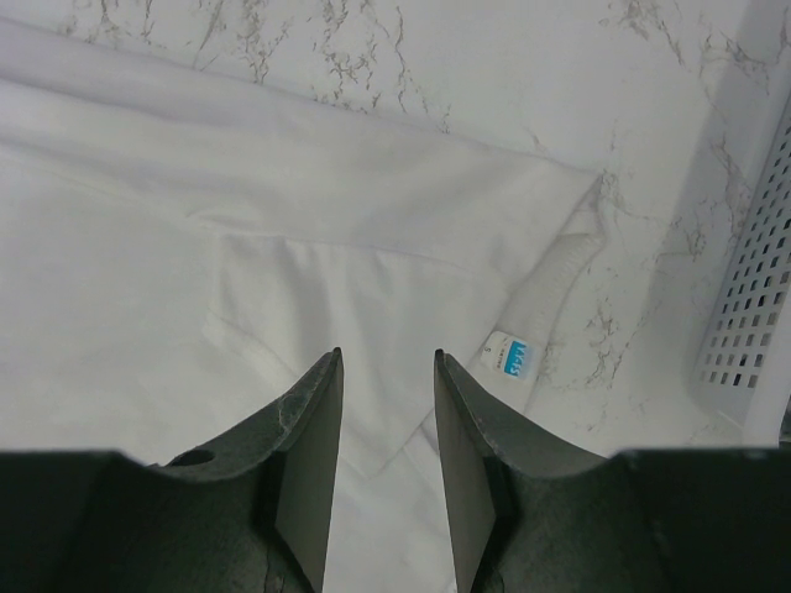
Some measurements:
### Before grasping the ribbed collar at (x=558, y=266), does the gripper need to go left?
no

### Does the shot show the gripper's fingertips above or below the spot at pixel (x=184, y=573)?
above

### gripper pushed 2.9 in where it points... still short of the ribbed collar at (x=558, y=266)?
yes

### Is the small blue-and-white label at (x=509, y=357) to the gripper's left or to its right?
right

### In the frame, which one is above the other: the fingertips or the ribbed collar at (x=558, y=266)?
the ribbed collar at (x=558, y=266)

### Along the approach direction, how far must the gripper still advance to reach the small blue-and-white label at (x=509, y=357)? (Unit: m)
~0.085 m

